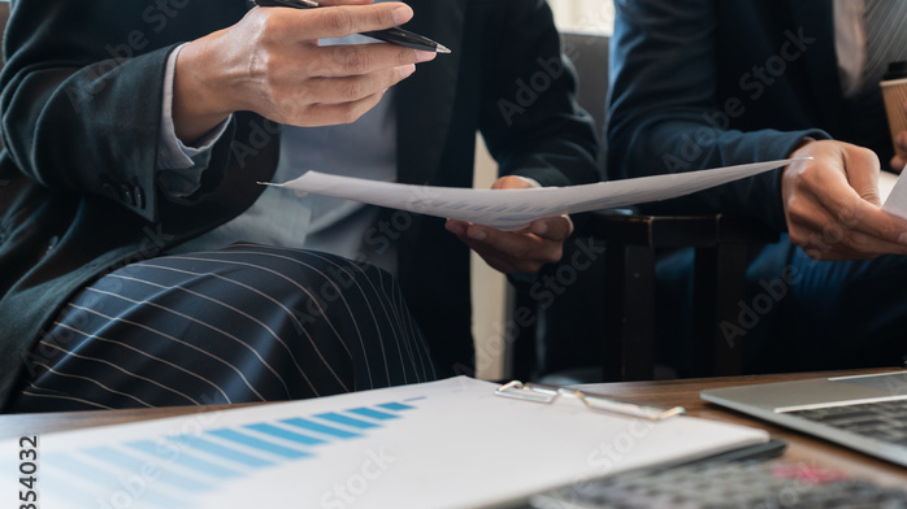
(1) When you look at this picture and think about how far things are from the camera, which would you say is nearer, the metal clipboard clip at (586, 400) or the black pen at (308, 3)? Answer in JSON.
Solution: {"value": "metal clipboard clip"}
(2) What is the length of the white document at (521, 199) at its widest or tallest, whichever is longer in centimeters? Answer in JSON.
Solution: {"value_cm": 27.4}
